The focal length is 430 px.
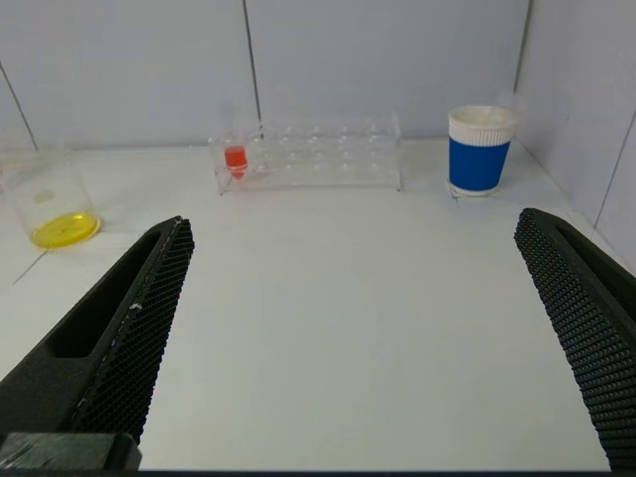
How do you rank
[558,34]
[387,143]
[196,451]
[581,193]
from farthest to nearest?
[387,143]
[558,34]
[581,193]
[196,451]

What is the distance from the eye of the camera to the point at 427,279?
40.0cm

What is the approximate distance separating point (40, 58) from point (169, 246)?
2.414 feet

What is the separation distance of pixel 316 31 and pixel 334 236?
33.7cm

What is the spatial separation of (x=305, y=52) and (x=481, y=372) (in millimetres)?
518

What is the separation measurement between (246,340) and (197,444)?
0.298 feet

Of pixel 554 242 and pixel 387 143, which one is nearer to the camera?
pixel 554 242

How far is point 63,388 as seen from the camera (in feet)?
0.232

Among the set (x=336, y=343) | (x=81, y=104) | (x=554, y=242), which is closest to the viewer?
(x=554, y=242)

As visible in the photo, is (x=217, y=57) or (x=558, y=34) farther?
(x=217, y=57)

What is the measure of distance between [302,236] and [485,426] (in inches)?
10.44

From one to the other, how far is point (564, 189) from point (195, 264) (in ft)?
1.436

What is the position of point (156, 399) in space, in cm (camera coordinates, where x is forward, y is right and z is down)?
(30.8, -11.6, 11.6)

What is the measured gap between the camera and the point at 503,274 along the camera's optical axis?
0.399m

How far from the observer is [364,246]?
0.449 m

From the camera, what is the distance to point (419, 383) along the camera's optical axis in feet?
1.004

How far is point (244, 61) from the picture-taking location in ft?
2.146

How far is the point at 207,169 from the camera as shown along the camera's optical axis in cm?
63.2

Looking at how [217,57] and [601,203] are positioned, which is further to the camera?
[217,57]

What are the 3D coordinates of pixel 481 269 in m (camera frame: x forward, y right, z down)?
(0.407, 0.156, 0.029)

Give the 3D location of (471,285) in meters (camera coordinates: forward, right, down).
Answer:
(0.388, 0.139, 0.043)

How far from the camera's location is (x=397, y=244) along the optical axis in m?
0.448

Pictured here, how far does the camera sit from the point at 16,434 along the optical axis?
0.204ft
